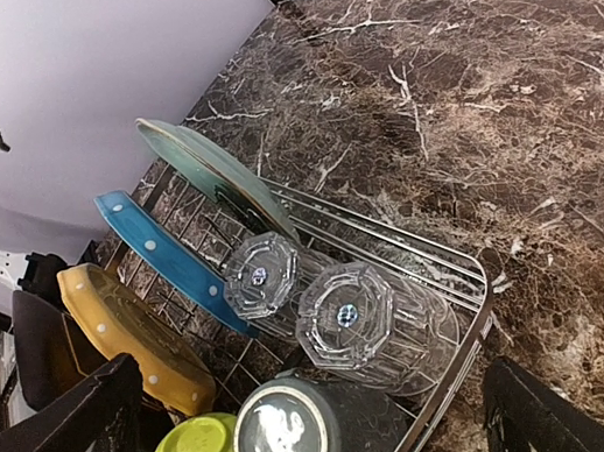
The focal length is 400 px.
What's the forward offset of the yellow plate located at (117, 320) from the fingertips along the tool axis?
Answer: Approx. 13.8 cm
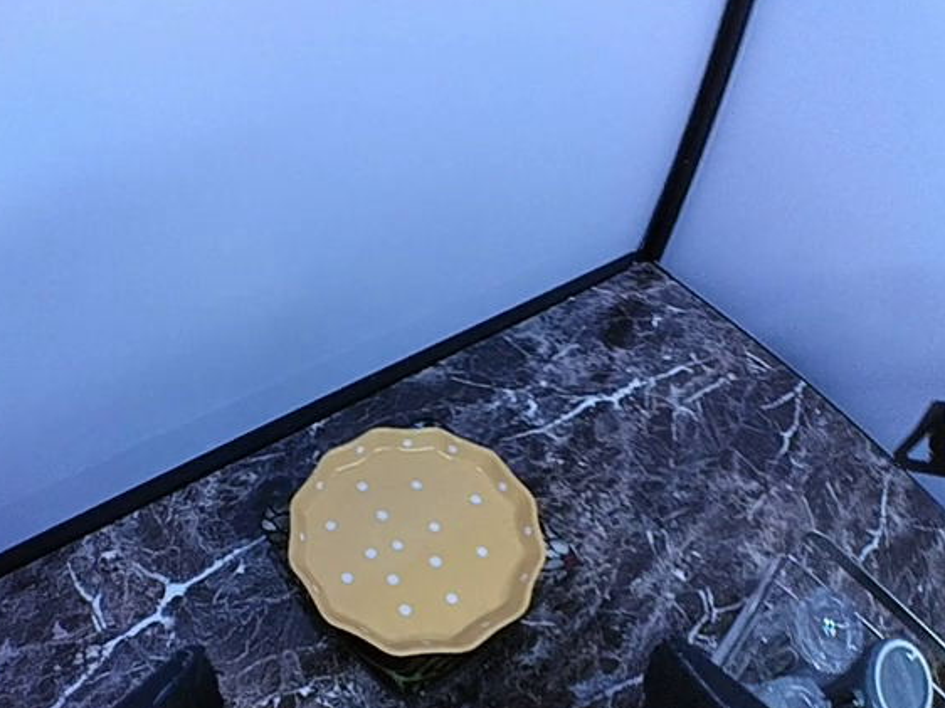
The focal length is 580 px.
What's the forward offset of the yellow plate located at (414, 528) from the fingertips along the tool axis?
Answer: Approx. 29.0 cm
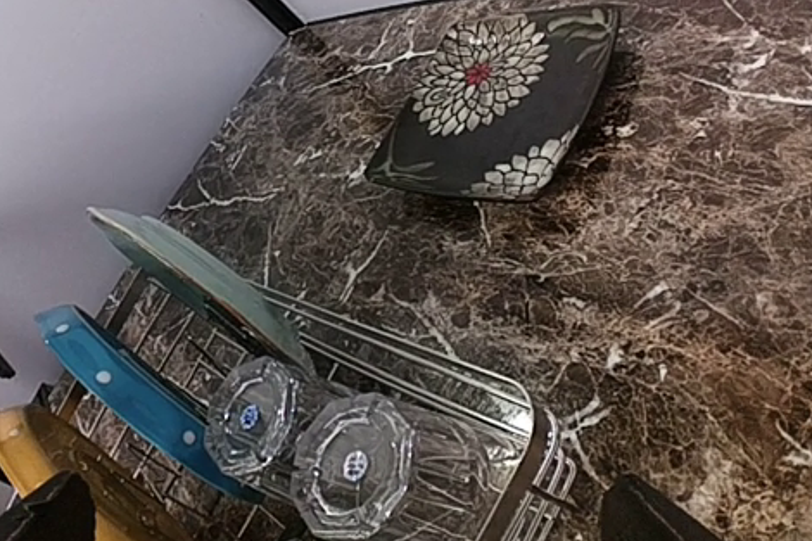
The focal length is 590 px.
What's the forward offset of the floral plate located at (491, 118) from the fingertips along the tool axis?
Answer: Approx. 39.3 cm
